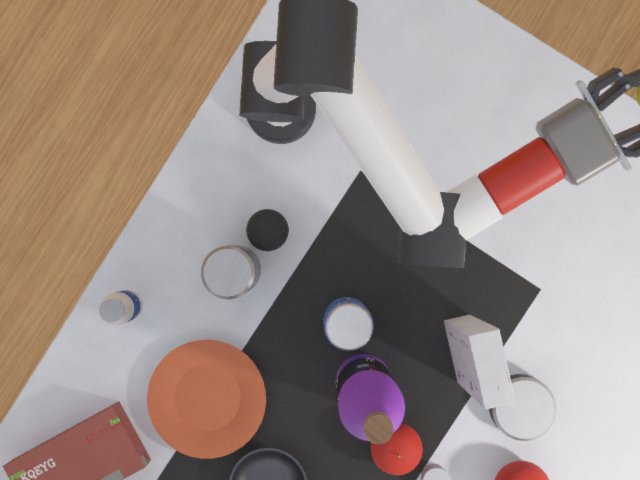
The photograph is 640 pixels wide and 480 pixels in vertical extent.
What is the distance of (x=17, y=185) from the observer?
6.582 feet

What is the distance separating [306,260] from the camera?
1177 mm

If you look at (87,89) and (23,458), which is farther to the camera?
(87,89)

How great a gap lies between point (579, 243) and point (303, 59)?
22.86 inches

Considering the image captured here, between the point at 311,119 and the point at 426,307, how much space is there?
29.8 cm

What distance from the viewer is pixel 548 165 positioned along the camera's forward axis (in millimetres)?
898

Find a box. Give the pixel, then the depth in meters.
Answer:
[85,451], 1.135 meters

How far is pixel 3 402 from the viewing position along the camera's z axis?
6.576 ft

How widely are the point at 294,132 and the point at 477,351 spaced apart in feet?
1.24

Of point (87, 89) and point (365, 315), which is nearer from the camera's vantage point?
point (365, 315)

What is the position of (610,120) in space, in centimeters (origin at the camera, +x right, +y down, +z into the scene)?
(39.6, -16.3, 117.8)

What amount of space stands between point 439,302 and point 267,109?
15.40 inches

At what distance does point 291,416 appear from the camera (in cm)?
117.6

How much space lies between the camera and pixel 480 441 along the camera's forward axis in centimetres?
117.6

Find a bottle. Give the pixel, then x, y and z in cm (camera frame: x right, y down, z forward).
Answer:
(369, 399), at (5.4, 17.4, 94.5)

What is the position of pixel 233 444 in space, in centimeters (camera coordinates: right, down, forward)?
(-11.6, 27.5, 116.2)

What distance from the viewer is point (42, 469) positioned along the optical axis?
1135mm

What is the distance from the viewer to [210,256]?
105.5cm

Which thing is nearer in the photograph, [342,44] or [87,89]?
[342,44]
